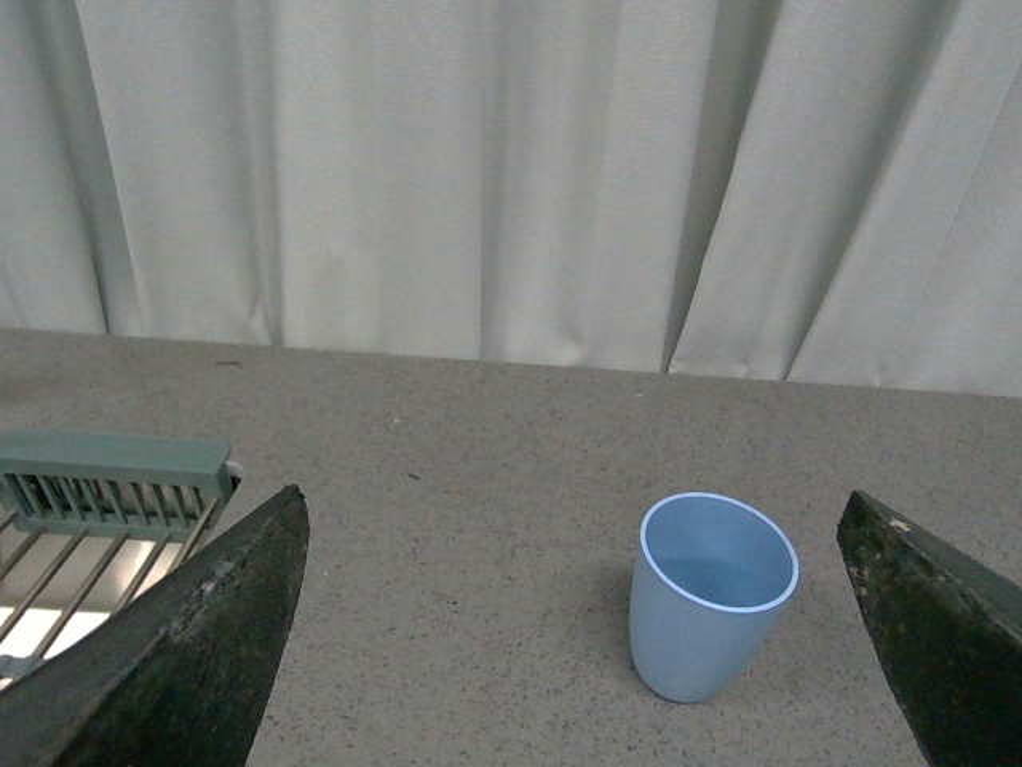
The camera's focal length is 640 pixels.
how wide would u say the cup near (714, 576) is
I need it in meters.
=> 0.072 m
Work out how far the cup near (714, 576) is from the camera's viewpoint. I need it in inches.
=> 14.7 in
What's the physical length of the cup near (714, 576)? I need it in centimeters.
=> 11.3 cm
